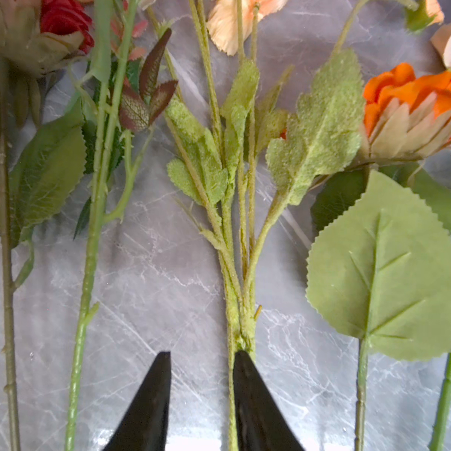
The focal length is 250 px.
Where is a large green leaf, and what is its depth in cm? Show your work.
Position in the image: (388, 284)
Endpoints: (351, 336), (443, 228)
Size in pixels = √((443 − 351)² + (336 − 228)²) = 142 px
Real size ≈ 7.1 cm
Distance from the camera = focal length × real size / size in pixels = 250 × 7.1 / 142 = 12.5 cm
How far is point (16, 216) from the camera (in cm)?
13.4
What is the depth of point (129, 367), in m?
0.157
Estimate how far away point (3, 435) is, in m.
0.149
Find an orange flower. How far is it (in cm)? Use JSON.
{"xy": [421, 113], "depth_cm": 10.8}
